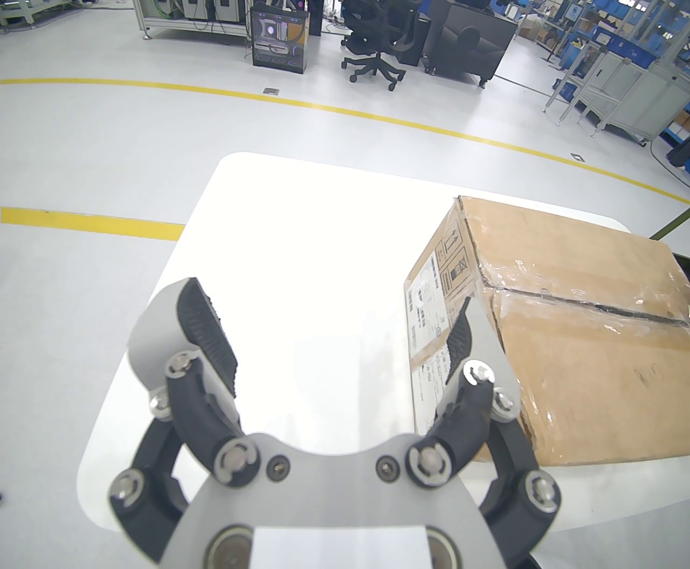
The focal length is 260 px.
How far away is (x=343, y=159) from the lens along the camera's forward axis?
1.665 m

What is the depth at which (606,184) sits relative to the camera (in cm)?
219.8

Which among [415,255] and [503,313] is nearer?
[503,313]

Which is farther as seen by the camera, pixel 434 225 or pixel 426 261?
pixel 434 225

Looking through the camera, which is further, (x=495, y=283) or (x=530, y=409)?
(x=495, y=283)

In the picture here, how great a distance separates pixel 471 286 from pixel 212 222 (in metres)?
0.389

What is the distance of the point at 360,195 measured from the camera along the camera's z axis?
0.502 meters

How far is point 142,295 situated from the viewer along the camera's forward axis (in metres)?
0.947

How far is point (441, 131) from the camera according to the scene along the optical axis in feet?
6.991

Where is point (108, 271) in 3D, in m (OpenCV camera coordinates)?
(-0.895, -0.067, 0.976)

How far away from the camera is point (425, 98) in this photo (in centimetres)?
248.8

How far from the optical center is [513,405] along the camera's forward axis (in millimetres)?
78

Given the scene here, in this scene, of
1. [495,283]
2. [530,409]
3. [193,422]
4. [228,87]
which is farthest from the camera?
[228,87]

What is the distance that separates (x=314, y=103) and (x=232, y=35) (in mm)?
1642

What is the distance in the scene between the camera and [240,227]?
16.51 inches

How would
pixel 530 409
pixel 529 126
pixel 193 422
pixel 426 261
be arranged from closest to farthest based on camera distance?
pixel 193 422, pixel 530 409, pixel 426 261, pixel 529 126

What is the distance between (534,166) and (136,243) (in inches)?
113.20

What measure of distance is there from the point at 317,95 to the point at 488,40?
2296mm

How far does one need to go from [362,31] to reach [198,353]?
3.101 meters

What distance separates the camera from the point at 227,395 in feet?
0.276

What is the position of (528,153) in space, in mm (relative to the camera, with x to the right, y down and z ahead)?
(1749, -1217, 2210)

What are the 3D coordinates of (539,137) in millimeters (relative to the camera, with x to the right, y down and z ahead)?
(2099, -1545, 2476)

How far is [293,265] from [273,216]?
0.110 metres
